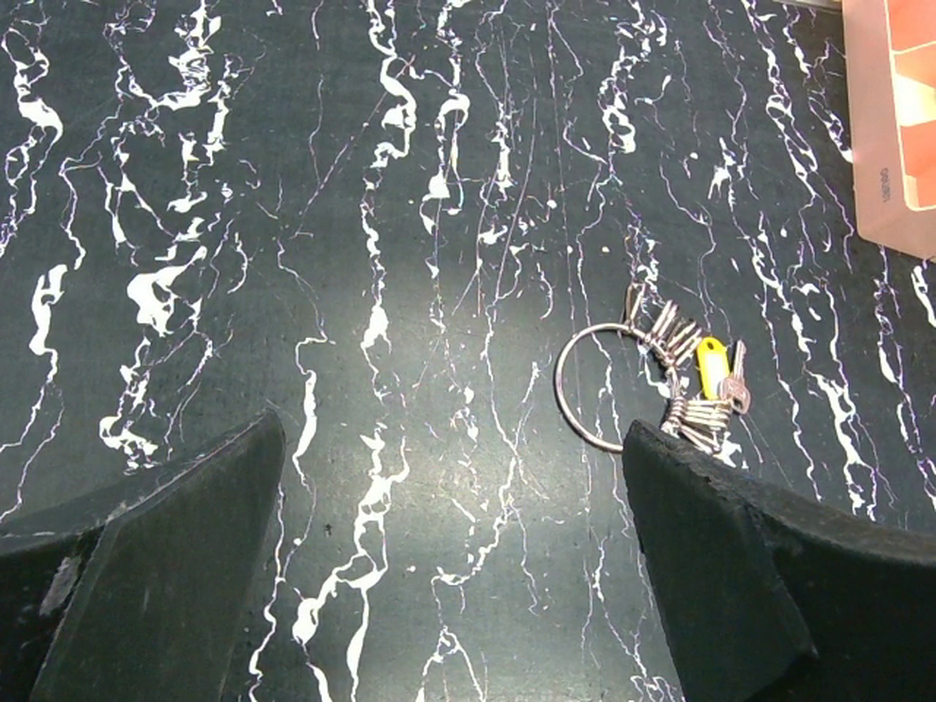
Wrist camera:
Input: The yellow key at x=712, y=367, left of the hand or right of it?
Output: right
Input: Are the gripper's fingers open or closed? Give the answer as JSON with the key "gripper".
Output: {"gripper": "open"}
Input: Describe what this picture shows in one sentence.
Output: Two dark gripper fingers are over a black surface with white marbled streaks, where a large metal ring holding a key, a yellow tag and several metal clips lies near part of an orange-pink compartmented container.
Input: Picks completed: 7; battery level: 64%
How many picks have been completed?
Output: 7 picks have been completed.
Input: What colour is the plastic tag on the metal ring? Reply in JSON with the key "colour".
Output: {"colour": "yellow"}
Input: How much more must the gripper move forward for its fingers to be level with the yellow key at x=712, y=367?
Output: around 6.2 inches
